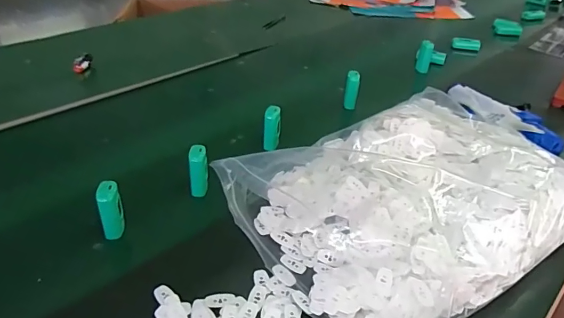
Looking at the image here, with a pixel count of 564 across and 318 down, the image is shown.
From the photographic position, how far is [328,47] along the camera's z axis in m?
1.031

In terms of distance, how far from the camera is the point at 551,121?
2.873ft

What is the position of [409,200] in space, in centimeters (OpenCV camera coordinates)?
(15.7, 5.1, 52.6)

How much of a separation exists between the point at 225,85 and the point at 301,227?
0.447m

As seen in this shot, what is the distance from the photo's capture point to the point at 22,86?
847mm

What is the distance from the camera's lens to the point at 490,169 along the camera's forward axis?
54.8cm

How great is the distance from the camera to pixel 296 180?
1.900 ft

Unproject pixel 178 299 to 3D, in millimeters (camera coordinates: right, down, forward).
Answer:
(-105, 143, 436)

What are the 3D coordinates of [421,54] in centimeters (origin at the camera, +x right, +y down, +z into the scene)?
(31.1, -23.3, 95.4)

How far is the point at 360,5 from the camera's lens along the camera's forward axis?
1.374m

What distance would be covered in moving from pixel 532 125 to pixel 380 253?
434 millimetres

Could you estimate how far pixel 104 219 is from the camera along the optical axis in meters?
0.499

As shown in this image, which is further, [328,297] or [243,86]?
[243,86]

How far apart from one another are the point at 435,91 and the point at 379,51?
0.320 metres

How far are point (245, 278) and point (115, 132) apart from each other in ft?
1.291

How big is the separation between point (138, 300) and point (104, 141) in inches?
13.58

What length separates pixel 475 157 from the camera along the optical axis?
23.31 inches

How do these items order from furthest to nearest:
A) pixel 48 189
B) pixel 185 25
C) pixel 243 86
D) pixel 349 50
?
pixel 185 25, pixel 349 50, pixel 243 86, pixel 48 189

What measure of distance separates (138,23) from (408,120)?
0.930 m

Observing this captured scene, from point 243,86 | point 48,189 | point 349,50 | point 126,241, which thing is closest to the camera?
point 126,241

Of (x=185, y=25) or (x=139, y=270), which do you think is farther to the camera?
(x=185, y=25)

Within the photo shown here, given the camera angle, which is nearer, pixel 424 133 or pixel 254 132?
pixel 424 133

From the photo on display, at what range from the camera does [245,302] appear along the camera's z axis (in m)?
0.444
